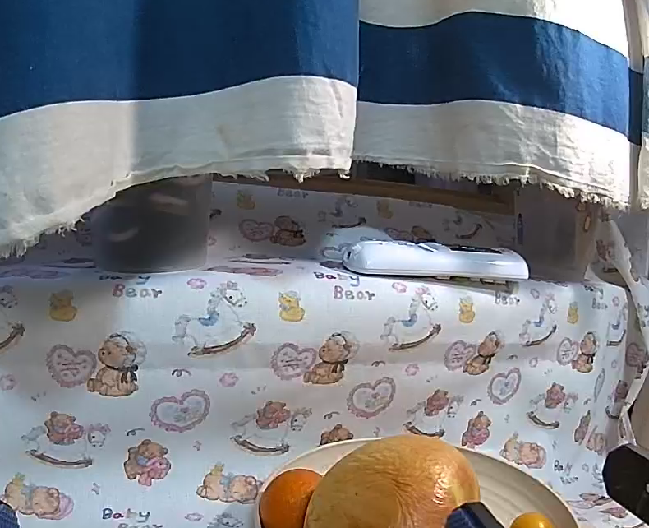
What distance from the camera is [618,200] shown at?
13.21 inches

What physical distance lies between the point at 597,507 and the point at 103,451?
0.387m

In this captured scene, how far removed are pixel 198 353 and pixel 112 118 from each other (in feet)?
0.458

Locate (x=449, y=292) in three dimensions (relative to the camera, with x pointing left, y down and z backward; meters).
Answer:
(-0.088, 0.017, -0.347)

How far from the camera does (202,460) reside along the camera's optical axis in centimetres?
30.2

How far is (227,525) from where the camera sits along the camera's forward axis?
0.268 metres

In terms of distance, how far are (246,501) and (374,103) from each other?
29.9 cm

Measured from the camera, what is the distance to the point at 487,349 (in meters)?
0.370

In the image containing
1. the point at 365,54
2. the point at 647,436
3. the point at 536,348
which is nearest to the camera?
the point at 365,54

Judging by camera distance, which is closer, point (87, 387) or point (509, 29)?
point (87, 387)

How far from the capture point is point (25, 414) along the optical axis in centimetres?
24.1

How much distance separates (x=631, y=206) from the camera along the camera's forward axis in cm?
35.5

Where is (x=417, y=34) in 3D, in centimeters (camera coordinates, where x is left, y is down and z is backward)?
(-7.8, -17.9, -36.2)

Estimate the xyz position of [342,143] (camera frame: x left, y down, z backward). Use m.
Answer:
(-0.010, -0.062, -0.254)

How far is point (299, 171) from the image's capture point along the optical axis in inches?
9.29

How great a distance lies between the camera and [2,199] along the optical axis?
6.00 inches

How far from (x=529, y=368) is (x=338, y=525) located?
0.922 feet

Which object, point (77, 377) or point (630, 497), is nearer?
point (630, 497)

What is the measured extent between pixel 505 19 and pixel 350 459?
293mm

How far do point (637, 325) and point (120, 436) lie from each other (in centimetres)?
47.7

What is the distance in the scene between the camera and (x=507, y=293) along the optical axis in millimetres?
372

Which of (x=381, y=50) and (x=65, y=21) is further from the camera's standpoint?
(x=381, y=50)

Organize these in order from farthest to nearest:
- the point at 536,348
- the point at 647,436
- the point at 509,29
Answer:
the point at 647,436
the point at 536,348
the point at 509,29
